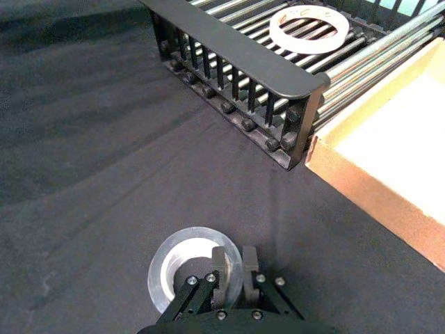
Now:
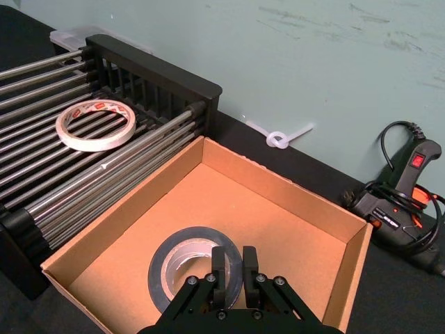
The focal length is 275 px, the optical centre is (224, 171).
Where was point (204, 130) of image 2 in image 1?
[444, 31]
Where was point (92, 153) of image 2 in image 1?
[307, 55]
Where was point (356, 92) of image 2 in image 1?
out of view
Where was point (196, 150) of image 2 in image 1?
[430, 55]
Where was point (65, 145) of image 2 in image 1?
[280, 47]
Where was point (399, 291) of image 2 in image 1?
out of view
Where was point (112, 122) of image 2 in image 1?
[318, 28]
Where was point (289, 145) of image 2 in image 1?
out of view
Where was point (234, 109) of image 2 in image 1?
out of view
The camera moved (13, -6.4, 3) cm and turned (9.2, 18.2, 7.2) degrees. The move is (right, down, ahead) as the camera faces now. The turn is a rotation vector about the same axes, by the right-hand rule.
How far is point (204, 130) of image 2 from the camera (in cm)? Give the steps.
Match in image 1: (444, 31)
Lens distortion: small
Corrected for the turn = (444, 31) rotated by (-9.2, -18.2, -7.2) degrees = (306, 84)
Disparity in x = 306 - 204 = 102 px
Pixels from centre = 306 - 224 = 82 px
Depth = (focal length × move right - pixels from centre × move ahead) / disparity = (275 × 13 - 82 × 3) / 102 = (3575 - 246) / 102 = 3329 / 102 = 32.6 cm
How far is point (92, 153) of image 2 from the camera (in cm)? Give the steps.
Match in image 1: (307, 55)
Lens distortion: small
Corrected for the turn = (307, 55) rotated by (-9.2, -18.2, -7.2) degrees = (204, 104)
Disparity in x = 204 - 92 = 112 px
Pixels from centre = 204 - 224 = -20 px
Depth = (focal length × move right - pixels from centre × move ahead) / disparity = (275 × 13 - (-20) × 3) / 112 = (3575 - (-60)) / 112 = 3635 / 112 = 32.5 cm
